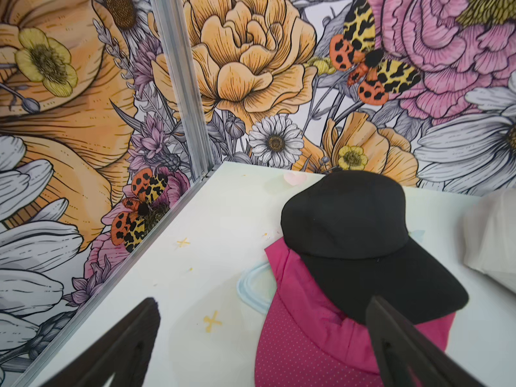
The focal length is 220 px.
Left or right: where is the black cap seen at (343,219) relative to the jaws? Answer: right
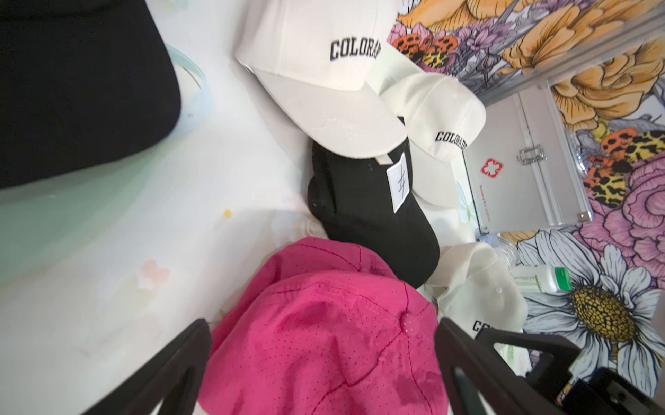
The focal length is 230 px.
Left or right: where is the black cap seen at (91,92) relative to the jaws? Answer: left
